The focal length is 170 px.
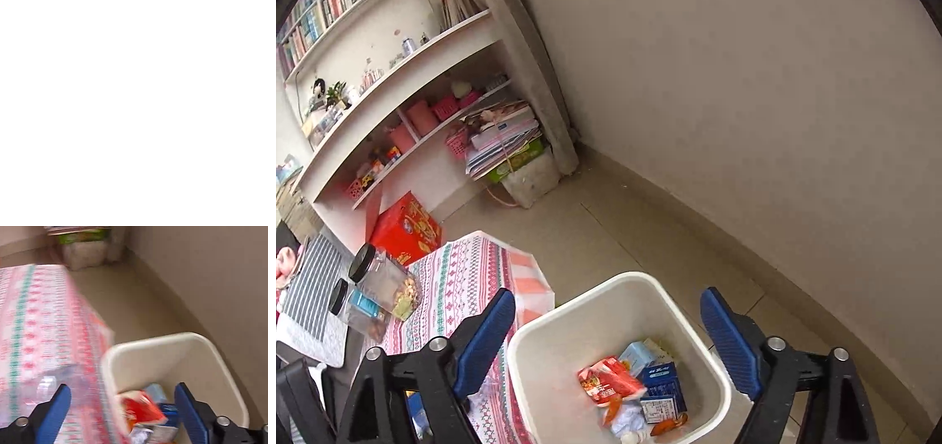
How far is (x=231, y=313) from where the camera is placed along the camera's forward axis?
51.3 centimetres

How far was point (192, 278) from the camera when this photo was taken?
62.6 centimetres

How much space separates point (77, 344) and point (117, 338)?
363mm

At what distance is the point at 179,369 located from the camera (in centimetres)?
40.1

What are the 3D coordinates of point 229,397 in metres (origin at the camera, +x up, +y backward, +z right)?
(-0.117, -0.283, 0.184)

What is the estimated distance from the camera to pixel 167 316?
758mm

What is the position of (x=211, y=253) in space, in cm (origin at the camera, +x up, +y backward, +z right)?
(28.3, -51.2, 27.1)

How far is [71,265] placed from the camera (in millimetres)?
828

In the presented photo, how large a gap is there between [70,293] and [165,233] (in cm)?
54.2

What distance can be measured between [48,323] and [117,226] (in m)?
0.717

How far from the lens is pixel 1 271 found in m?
0.353

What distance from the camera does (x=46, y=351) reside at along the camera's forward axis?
25.5 centimetres

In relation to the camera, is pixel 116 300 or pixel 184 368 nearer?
pixel 184 368

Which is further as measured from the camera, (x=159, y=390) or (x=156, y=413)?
(x=159, y=390)

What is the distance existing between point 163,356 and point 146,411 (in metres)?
0.133

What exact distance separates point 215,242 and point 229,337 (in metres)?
0.324

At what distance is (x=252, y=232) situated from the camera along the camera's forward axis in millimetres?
351

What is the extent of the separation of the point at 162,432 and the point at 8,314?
43.8 cm

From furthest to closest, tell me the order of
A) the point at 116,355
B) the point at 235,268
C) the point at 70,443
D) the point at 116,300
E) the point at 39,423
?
the point at 116,300 → the point at 235,268 → the point at 116,355 → the point at 70,443 → the point at 39,423

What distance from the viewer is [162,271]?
0.758 metres

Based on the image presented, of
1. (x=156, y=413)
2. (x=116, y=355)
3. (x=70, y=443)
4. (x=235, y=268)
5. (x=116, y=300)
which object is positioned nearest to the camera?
(x=70, y=443)

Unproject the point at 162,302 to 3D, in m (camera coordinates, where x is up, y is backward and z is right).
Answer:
(0.151, -0.809, 0.135)
